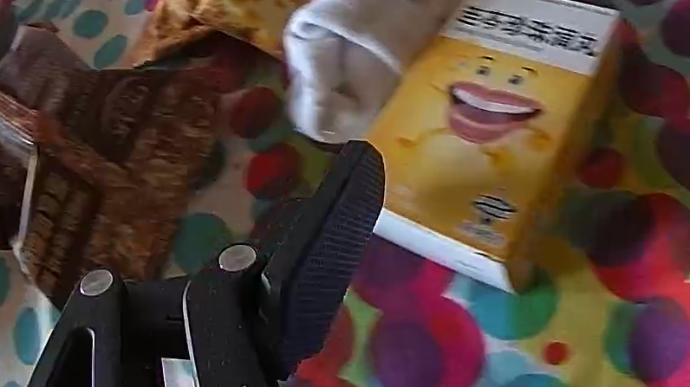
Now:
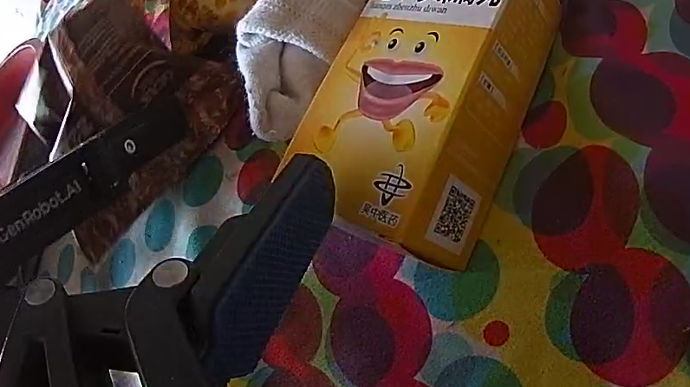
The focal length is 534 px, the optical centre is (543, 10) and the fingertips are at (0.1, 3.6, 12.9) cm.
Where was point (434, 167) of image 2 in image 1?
[536, 195]
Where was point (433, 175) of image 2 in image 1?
[533, 202]
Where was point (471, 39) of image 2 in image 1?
[571, 82]
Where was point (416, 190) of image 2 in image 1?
[520, 214]
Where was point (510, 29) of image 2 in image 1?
[599, 78]
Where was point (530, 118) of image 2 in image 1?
[585, 160]
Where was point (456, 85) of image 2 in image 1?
[558, 122]
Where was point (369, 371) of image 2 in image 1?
out of view
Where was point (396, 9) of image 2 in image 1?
[483, 37]
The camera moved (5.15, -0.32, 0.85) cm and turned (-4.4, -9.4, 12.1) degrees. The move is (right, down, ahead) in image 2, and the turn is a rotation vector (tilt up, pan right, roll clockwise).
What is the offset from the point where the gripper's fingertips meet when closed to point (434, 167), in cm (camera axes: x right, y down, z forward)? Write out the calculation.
In image 1: (536, 195)
Lens distortion: small
With the camera's turn undone = (536, 195) rotated by (4.4, 9.4, -12.1) degrees = (657, 141)
Parallax in x = 657 - 434 = 223 px
Pixels from centre = 657 - 543 = 114 px
Depth = (focal length * move right - pixels from centre * move ahead) / parallax = (534 * 5.15 - 114 * 0.85) / 223 = (2750.1 - 96.9) / 223 = 2653.2 / 223 = 11.9 cm
Right of the camera: about -2.5 cm
Down from the camera: about 3.7 cm
From the fingertips = (right, down, depth) - fingertips = (-2.5, 3.7, 11.9) - (0.1, 3.6, 12.9) = (-2.6, 0.1, -1.0) cm
Between the fingers? maybe
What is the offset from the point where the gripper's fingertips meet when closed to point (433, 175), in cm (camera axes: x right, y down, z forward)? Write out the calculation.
In image 1: (533, 202)
Lens distortion: small
With the camera's turn undone = (533, 202) rotated by (4.4, 9.4, -12.1) degrees = (656, 148)
Parallax in x = 656 - 433 = 223 px
Pixels from centre = 656 - 543 = 113 px
Depth = (focal length * move right - pixels from centre * move ahead) / parallax = (534 * 5.15 - 113 * 0.85) / 223 = (2750.1 - 96.05) / 223 = 2654.05 / 223 = 11.9 cm
Right of the camera: about -2.6 cm
Down from the camera: about 3.9 cm
From the fingertips = (right, down, depth) - fingertips = (-2.6, 3.9, 11.9) - (0.1, 3.6, 12.9) = (-2.7, 0.3, -1.0) cm
Between the fingers? maybe
